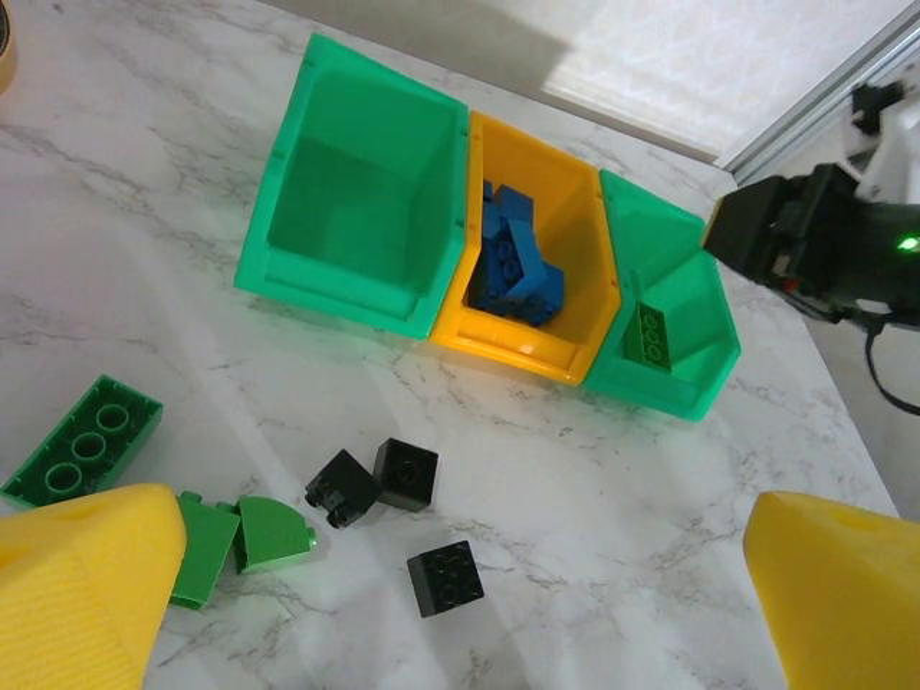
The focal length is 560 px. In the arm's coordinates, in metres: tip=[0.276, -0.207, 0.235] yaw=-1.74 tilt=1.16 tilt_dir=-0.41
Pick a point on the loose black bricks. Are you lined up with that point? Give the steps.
Loose black bricks: pixel (446, 578)
Going straight down, the gripper lands at: (233, 635)
Error right in the image ≈ 0.099 m
Error up in the image ≈ 0.032 m
Image right, in the arm's axes = (cos(yaw), sin(yaw)) = (cos(-1.74), sin(-1.74)) = (-0.168, -0.986)
Image up, in the arm's axes = (-sin(yaw), cos(yaw)) = (0.986, -0.168)
Move = error right · image right + error up · image up = 0.099 · (-0.168, -0.986) + 0.032 · (0.986, -0.168) = (0.015, -0.103) m
New position = tip + move = (0.276, -0.207) + (0.015, -0.103) = (0.291, -0.310) m
Distance to move = √(0.015² + (-0.103)²) = 0.104 m
Lined up (within 0.02 m)? 0.104 ≥ 0.02, so no
